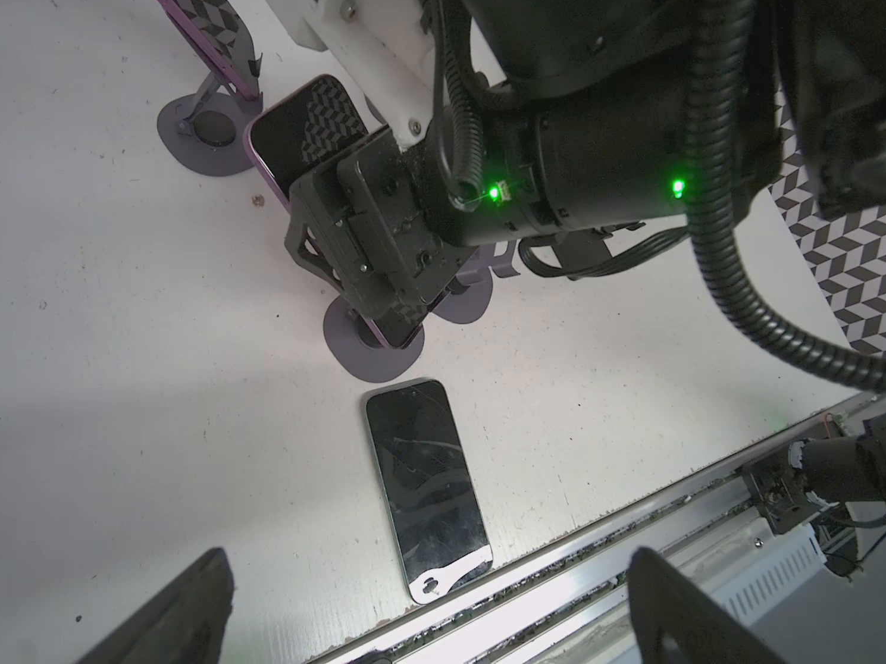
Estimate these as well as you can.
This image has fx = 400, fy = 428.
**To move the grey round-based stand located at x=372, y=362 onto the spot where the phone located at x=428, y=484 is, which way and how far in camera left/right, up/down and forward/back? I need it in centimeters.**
Right by 4.5 centimeters, then down by 8.7 centimeters, then back by 2.2 centimeters.

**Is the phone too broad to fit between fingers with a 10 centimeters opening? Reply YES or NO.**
NO.

